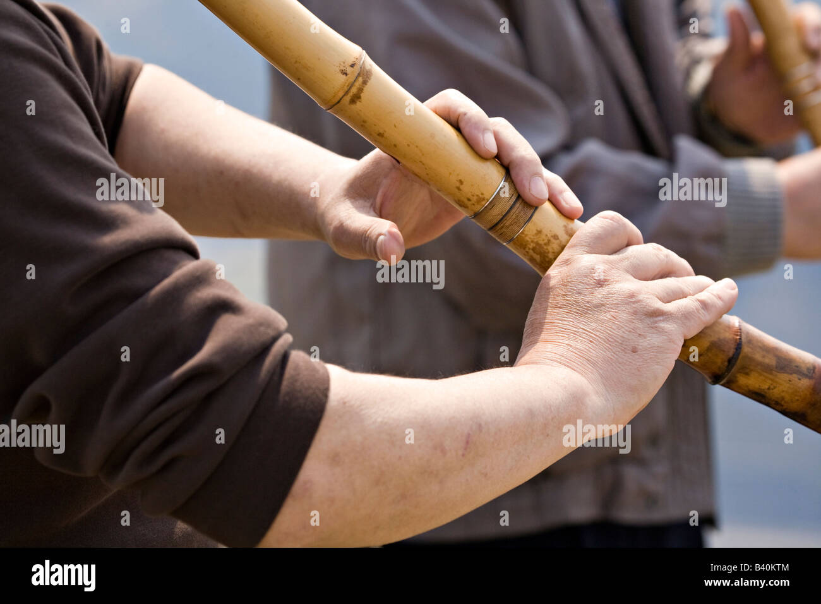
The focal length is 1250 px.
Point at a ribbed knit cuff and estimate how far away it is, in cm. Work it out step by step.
Position in the image: (752, 216)
Opposite edges: (749, 272), (755, 158)
Size in pixels = sqrt((755 - 749)^2 + (272 - 158)^2) = 114 px
Real size: about 9.0 cm
Distance = focal length * real size / size in pixels = 1250 * 9.0 / 114 = 98.7 cm
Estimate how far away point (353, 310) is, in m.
1.004
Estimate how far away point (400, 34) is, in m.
0.943
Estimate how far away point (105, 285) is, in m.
0.521
